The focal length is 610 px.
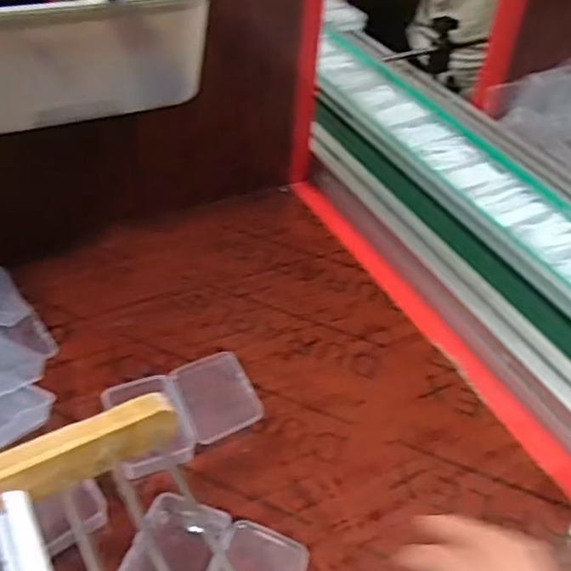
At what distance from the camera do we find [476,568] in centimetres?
32.0

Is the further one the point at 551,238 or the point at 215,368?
the point at 551,238

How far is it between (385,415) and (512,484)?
121mm

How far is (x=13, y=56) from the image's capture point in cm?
45.2

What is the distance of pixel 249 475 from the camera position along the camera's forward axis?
1.670 feet

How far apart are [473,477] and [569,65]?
0.627 metres

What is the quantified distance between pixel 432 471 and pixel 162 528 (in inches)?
8.99

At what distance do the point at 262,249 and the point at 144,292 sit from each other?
150 millimetres

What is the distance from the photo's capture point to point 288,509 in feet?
1.621

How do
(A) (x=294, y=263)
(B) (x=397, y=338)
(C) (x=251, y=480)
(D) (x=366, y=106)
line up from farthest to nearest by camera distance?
(D) (x=366, y=106)
(A) (x=294, y=263)
(B) (x=397, y=338)
(C) (x=251, y=480)

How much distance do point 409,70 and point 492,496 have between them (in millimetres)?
673

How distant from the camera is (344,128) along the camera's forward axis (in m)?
0.821

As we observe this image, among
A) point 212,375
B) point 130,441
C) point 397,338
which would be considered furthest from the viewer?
point 397,338

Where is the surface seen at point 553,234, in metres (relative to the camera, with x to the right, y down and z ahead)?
(0.294, -0.056, 0.669)

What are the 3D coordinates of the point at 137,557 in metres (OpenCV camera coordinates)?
(-0.107, 0.197, 0.442)

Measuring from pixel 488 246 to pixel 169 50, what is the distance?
39.2 centimetres

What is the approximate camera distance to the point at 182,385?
1.847 feet

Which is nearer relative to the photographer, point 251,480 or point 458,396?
point 251,480

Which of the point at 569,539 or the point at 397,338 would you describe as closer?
the point at 569,539

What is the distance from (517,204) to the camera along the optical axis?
0.700 meters

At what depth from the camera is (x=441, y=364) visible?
2.015ft

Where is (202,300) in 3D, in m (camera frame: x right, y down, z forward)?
(-0.090, 0.016, 0.662)

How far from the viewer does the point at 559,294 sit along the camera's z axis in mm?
613
